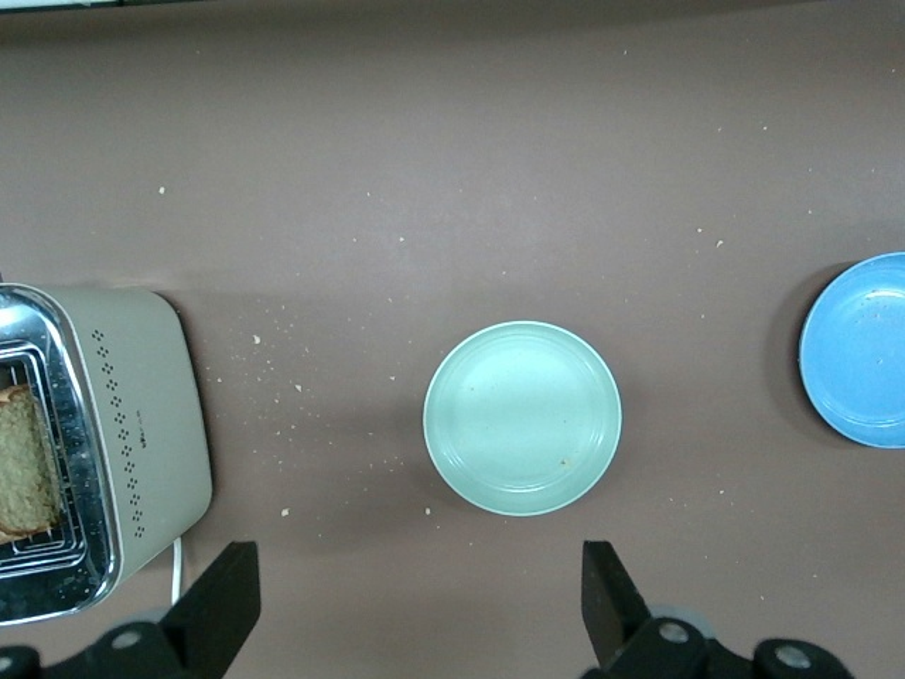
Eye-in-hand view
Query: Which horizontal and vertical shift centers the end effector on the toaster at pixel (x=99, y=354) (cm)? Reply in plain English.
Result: 26.2 centimeters to the left and 3.4 centimeters up in the end effector's frame.
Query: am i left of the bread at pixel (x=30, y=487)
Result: no
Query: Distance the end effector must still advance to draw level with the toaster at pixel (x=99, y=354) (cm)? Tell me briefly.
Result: Around 25.2 centimeters forward.
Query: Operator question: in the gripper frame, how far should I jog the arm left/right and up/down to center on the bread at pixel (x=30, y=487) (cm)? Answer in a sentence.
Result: The alignment correction needed for the bread at pixel (x=30, y=487) in the end effector's frame is 29.5 centimeters to the left and 5.8 centimeters down.
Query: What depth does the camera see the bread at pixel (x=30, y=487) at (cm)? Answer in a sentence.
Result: That's 38.8 centimeters.
